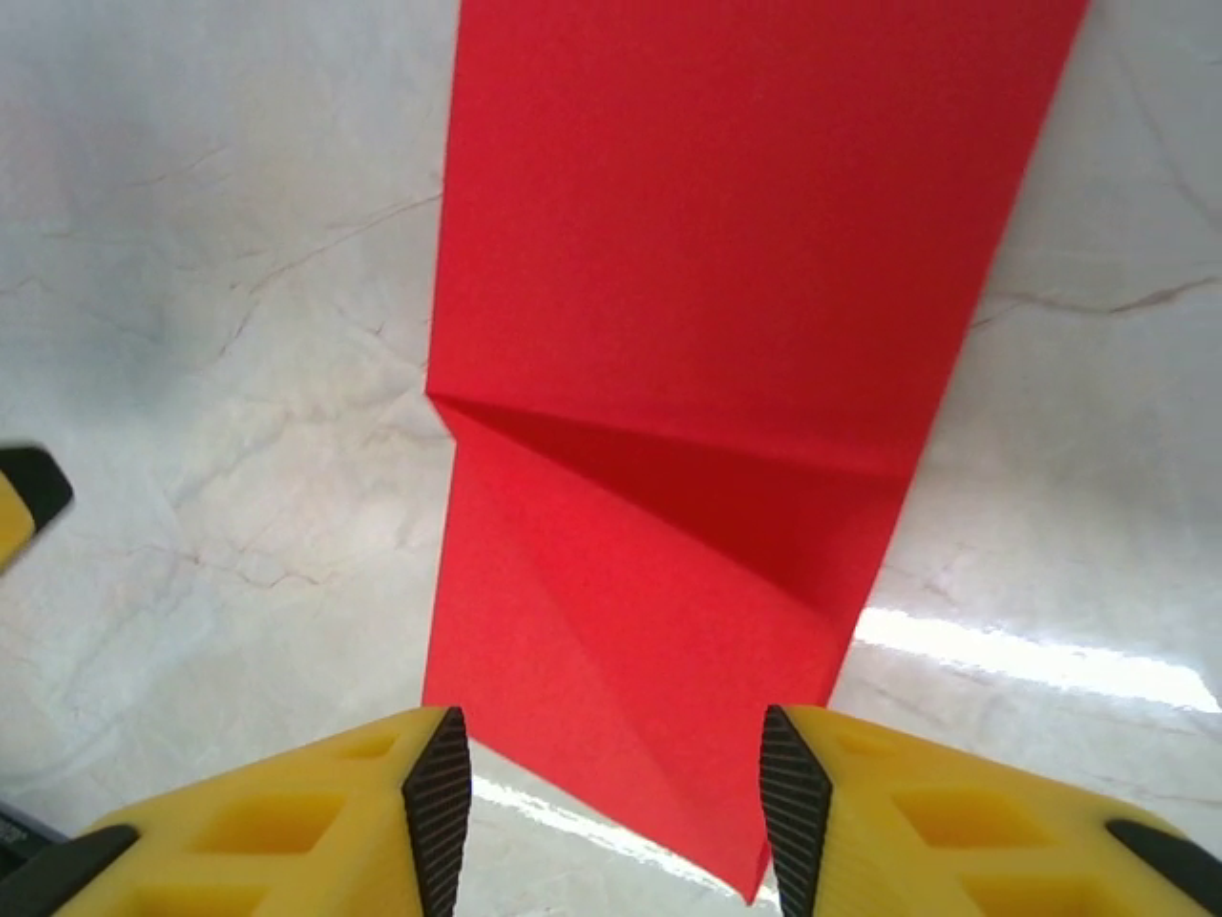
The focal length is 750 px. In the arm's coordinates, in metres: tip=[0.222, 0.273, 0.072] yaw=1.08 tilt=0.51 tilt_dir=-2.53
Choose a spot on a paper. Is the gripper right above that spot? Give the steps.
Paper: pixel (726, 287)
Going straight down, the gripper lands at: (755, 570)
Offset right in the picture ≈ -0.006 m
Offset up in the picture ≈ 0.054 m
Picture right, in the arm's axes = (cos(yaw), sin(yaw)) = (cos(1.08), sin(1.08)) = (0.471, 0.882)
Picture up, in the arm's axes = (-sin(yaw), cos(yaw)) = (-0.882, 0.471)
Move = offset right × picture right + offset up × picture up = -0.006 × (0.471, 0.882) + 0.054 × (-0.882, 0.471) = (-0.050, 0.020) m
Target = tip + move = (0.222, 0.273) + (-0.050, 0.020) = (0.172, 0.293) m
Distance to move = √((-0.050)² + 0.020²) = 0.054 m
Lined up (within 0.02 m)? 0.054 ≥ 0.02, so no
